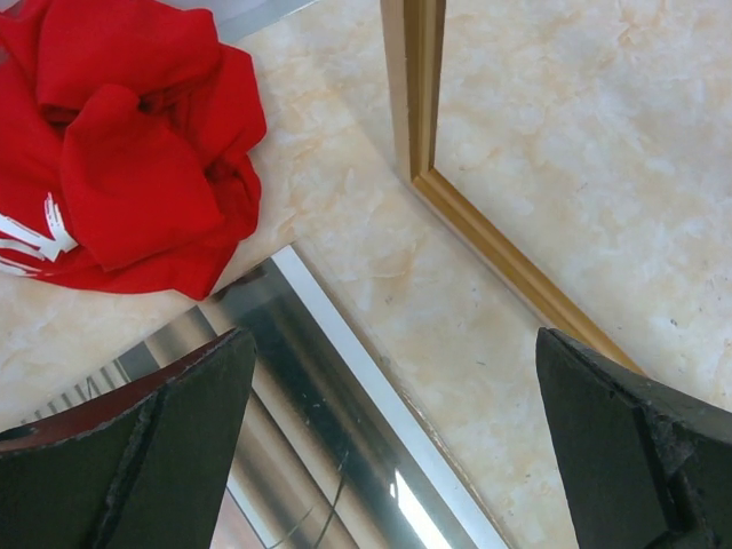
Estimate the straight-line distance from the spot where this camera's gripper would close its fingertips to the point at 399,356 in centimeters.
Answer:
22.1

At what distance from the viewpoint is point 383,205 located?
1.295 ft

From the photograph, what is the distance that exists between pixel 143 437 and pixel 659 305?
0.394 meters

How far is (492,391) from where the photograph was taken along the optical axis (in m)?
0.359

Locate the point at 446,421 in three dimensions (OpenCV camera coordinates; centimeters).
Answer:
(5.9, 10.6, 35.4)

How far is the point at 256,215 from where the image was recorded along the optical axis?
14.60 inches

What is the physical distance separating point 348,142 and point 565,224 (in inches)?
7.47

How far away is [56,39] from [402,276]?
0.913ft

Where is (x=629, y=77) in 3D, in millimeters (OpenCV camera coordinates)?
(235, -176, 424)

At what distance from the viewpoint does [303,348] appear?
0.363m

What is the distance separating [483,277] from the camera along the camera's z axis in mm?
380

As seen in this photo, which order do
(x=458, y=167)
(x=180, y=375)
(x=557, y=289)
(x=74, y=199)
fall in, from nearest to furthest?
(x=180, y=375), (x=74, y=199), (x=557, y=289), (x=458, y=167)

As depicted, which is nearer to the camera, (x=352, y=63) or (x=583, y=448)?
(x=583, y=448)

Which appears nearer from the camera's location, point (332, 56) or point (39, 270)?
point (39, 270)

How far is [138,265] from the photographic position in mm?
352

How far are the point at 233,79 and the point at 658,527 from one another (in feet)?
1.276

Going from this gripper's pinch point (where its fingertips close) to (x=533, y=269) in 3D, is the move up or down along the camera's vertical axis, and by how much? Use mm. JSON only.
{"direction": "up", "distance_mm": 23}

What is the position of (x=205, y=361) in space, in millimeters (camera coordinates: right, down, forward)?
(-37, 20, 116)

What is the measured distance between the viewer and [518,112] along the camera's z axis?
0.415m

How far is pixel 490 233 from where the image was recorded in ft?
1.207

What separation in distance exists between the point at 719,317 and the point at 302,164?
1.162 ft

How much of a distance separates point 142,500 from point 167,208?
0.821 ft

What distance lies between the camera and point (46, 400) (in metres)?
0.357

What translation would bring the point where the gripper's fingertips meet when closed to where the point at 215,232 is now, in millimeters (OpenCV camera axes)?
(-109, -47, 188)

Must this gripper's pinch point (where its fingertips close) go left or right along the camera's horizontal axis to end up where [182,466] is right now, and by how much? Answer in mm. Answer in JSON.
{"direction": "left", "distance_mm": 46}

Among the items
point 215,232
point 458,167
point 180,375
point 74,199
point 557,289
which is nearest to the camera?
point 180,375

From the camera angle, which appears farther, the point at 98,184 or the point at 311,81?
the point at 311,81
